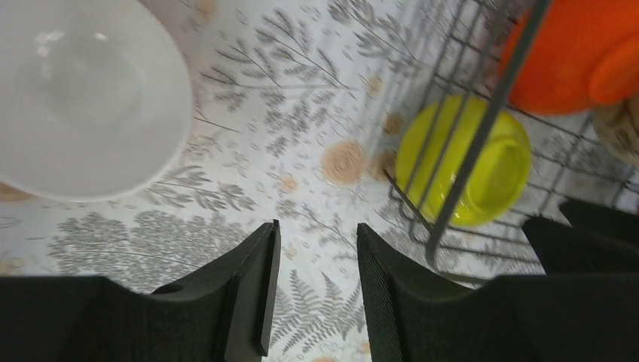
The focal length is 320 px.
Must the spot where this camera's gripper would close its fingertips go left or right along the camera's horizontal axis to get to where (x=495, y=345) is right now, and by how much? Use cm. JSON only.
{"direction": "right", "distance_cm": 2.2}

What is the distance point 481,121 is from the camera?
0.176m

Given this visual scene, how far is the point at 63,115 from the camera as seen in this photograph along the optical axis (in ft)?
0.694

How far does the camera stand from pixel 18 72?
198 mm

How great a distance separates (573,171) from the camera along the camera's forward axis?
0.372m

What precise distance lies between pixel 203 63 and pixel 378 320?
207mm

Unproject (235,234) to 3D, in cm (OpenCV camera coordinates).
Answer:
(-7.3, 4.2, 27.5)

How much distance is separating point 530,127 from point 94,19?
383 mm

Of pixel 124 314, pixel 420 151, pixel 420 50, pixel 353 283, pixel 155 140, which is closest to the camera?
pixel 124 314

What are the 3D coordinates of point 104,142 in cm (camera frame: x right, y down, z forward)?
(-15.1, -2.9, 22.4)

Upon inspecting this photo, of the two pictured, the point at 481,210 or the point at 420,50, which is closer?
the point at 481,210

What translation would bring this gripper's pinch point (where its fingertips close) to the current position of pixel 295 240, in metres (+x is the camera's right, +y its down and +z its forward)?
(-0.021, 0.032, 0.144)

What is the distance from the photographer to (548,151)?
35.0 cm

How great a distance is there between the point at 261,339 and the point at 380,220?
0.224m

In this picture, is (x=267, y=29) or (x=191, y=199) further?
(x=191, y=199)

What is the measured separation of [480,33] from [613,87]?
107 mm

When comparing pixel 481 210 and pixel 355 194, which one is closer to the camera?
pixel 481 210

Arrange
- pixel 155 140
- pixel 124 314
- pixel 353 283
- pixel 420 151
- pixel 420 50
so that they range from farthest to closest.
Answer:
pixel 353 283 > pixel 420 50 > pixel 420 151 > pixel 155 140 > pixel 124 314

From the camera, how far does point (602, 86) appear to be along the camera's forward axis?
0.233m

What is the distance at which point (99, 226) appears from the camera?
24.1 centimetres

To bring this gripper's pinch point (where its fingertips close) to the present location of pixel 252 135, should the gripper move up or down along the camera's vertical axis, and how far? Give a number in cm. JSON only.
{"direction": "up", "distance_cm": 5.7}

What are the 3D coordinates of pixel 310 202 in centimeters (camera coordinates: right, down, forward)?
(-0.9, 1.6, 28.6)

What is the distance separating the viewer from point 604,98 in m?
0.240

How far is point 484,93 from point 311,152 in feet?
0.570

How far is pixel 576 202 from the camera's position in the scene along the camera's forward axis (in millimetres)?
265

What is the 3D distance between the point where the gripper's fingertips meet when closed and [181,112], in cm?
10.4

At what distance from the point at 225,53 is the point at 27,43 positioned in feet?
0.379
